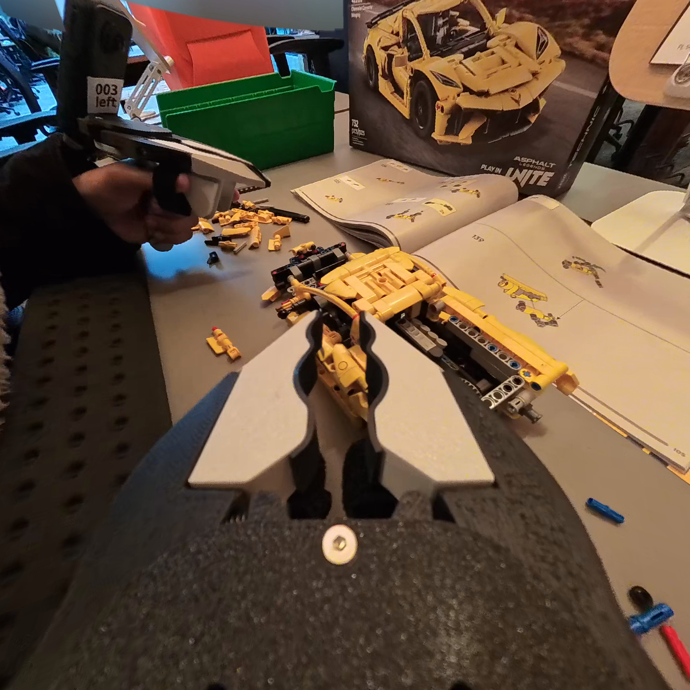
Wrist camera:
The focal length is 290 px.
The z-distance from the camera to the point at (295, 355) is 10.2 centimeters.
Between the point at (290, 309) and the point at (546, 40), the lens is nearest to the point at (290, 309).
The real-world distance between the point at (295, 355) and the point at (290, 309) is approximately 11.8 centimeters.
